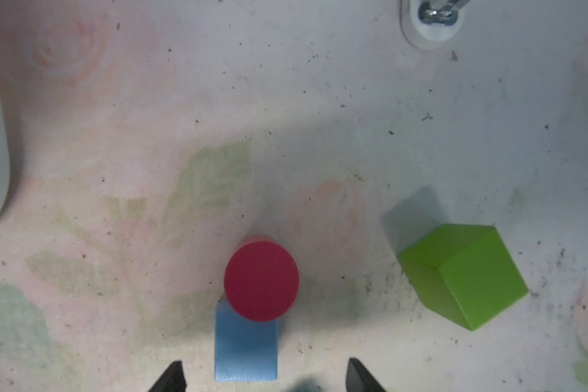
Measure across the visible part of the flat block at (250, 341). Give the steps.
True size: about 2.8 cm
Opposite edges: (214, 340), (278, 342)
Size in pixels = sqrt((278 - 214)^2 + (342 - 340)^2) = 64 px
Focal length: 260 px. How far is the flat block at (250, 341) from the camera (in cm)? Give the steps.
Distance from the camera = focal length * true size / size in pixels = 260 * 2.8 / 64 = 11.4 cm
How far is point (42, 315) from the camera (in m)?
0.127
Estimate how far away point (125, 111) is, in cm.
12.6
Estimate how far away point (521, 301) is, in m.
0.139
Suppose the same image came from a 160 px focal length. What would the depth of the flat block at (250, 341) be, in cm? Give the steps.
Distance from the camera = focal length * true size / size in pixels = 160 * 2.8 / 64 = 7.0 cm
